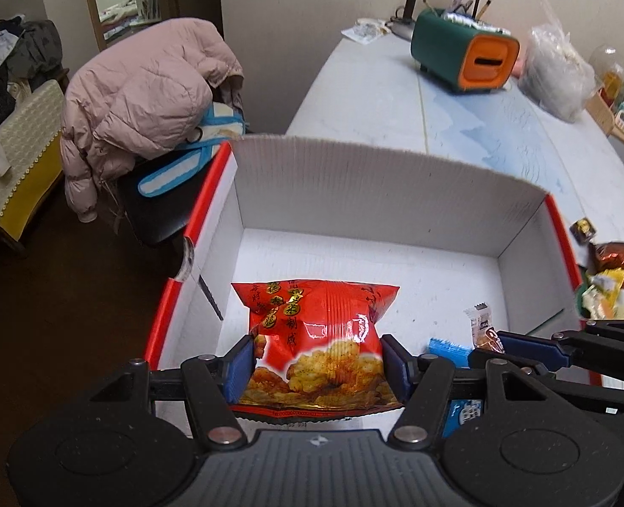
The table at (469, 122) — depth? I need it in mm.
Roughly 464mm.
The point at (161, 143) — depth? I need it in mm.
Roughly 703mm.
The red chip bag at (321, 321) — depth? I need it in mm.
Roughly 135mm.
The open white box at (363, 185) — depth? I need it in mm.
Roughly 257mm.
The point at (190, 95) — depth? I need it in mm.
Roughly 663mm.
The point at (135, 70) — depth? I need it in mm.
Roughly 637mm.
